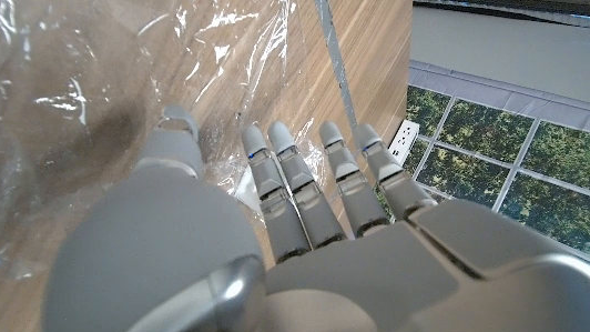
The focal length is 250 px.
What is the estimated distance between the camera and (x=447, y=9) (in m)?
1.630

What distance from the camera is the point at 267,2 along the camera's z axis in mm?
197

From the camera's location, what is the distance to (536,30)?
138.4 cm

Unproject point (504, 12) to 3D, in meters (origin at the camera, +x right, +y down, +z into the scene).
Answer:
(1.221, -0.817, 1.450)

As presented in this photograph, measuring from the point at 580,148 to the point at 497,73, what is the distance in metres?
1.033

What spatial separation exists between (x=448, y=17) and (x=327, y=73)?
5.917 feet

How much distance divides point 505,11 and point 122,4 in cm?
198.1

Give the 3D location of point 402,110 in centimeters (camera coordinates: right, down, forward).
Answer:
(28.6, -13.4, 65.6)

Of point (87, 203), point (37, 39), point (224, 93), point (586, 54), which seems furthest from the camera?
point (586, 54)

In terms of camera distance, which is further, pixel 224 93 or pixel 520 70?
pixel 520 70

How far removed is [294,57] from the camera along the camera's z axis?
9.57 inches

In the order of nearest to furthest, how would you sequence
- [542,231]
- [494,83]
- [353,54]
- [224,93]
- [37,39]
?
[37,39] → [224,93] → [353,54] → [542,231] → [494,83]

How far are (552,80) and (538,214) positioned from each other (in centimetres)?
116.1

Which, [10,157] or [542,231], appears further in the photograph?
[542,231]

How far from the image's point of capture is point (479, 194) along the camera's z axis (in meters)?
0.624

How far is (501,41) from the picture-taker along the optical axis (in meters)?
1.434

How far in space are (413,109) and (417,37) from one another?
1.181 m

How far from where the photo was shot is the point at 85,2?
118 mm

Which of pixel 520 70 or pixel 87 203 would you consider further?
pixel 520 70

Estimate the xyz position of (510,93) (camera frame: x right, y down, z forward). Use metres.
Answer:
(0.580, -0.177, 0.657)

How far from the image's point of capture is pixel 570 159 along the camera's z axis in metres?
0.565

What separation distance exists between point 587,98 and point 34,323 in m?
1.934

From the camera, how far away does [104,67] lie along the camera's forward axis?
132 mm
